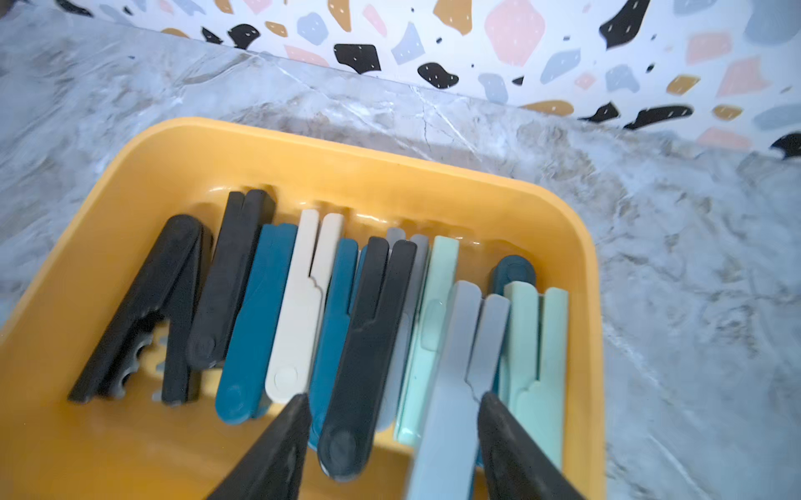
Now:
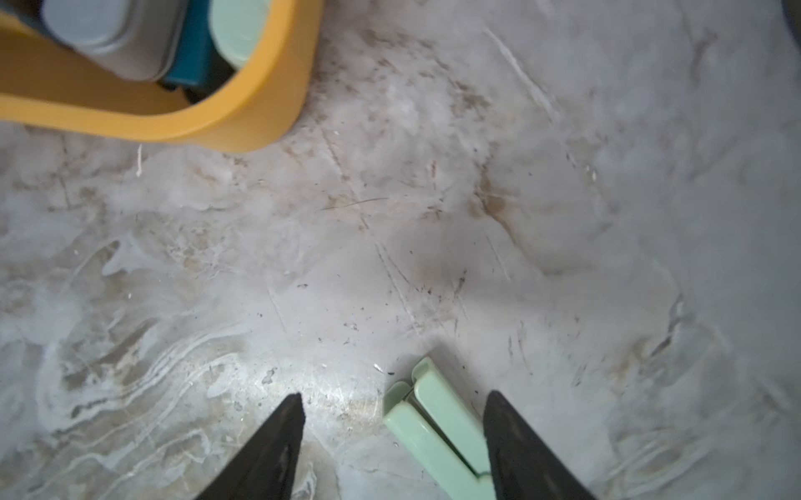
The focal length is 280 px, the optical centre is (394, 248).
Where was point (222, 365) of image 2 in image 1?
out of view
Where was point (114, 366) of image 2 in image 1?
out of view
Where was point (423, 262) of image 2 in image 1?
out of view
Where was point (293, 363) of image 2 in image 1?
out of view
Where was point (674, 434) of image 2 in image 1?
out of view
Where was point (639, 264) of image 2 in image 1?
out of view
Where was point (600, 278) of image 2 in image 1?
out of view
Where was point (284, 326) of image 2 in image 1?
out of view
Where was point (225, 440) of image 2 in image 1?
out of view
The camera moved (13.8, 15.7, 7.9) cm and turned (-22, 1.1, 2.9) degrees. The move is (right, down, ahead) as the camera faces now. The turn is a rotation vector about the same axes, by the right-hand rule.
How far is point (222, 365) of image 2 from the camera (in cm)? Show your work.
Same point in image 1: out of view, so can't triangulate
Depth: about 17.3 cm
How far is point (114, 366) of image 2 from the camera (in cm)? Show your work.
Same point in image 1: out of view, so can't triangulate
Depth: about 17.2 cm
